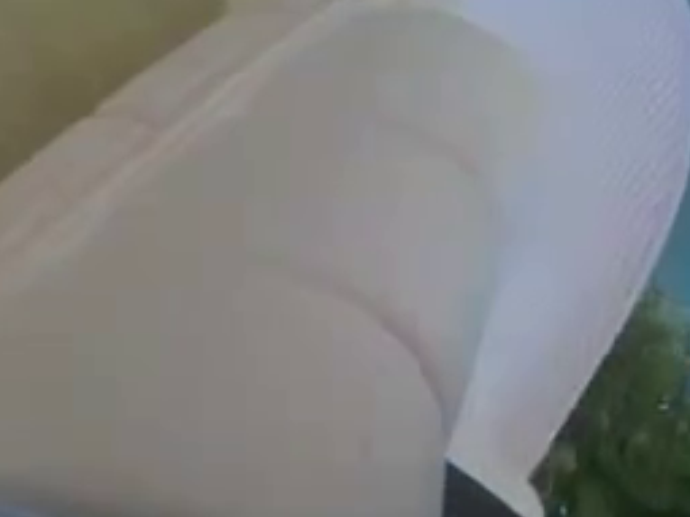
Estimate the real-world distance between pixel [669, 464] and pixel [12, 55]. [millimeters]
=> 201 mm
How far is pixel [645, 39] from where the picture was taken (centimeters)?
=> 16.0 cm
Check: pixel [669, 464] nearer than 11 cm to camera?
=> No
